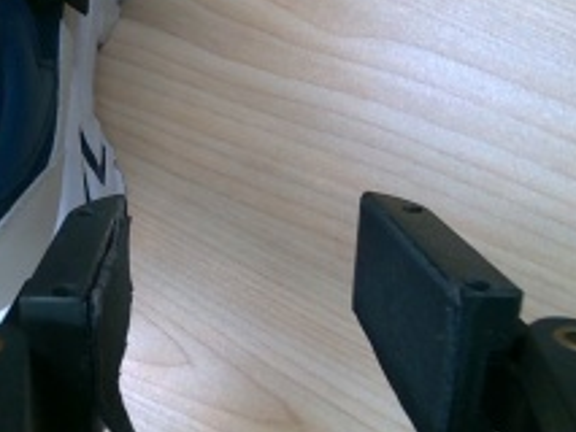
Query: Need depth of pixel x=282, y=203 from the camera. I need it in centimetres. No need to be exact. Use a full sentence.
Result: The z-distance from the camera to pixel x=282, y=203 is 20 centimetres.
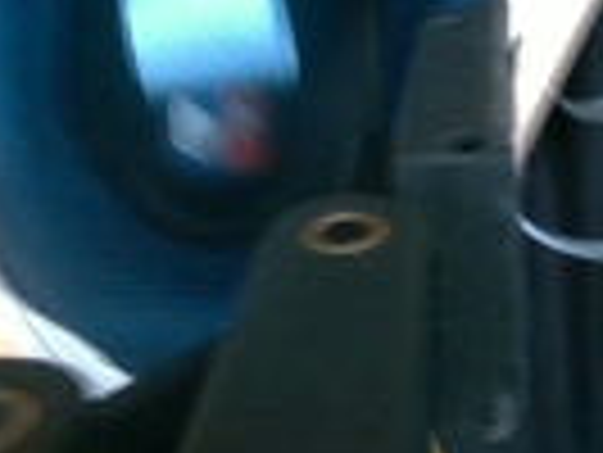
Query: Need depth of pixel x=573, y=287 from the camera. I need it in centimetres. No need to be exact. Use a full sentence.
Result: The z-distance from the camera to pixel x=573, y=287 is 26 centimetres.
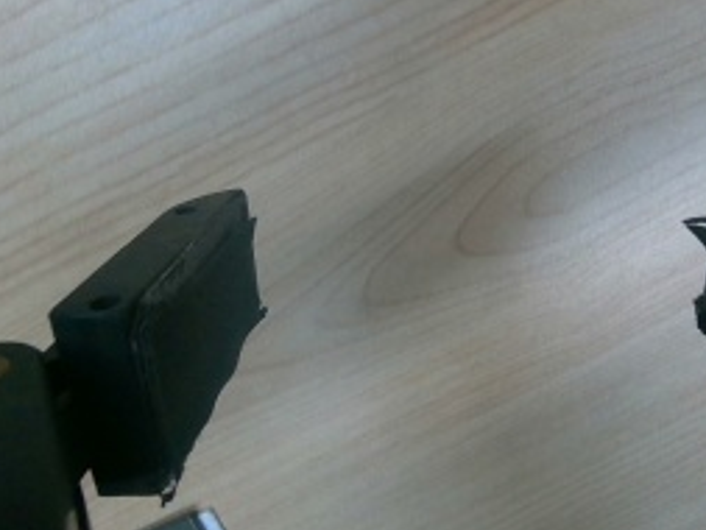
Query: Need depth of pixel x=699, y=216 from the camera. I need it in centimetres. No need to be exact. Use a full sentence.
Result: The z-distance from the camera to pixel x=699, y=216 is 16 centimetres.
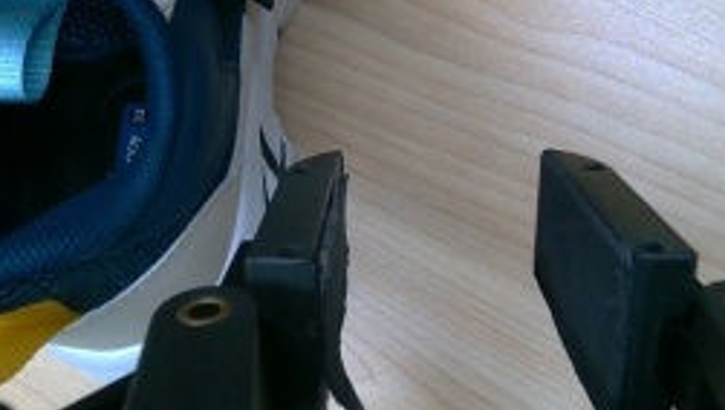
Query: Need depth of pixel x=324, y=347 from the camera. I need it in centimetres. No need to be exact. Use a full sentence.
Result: The z-distance from the camera to pixel x=324, y=347 is 8 centimetres.
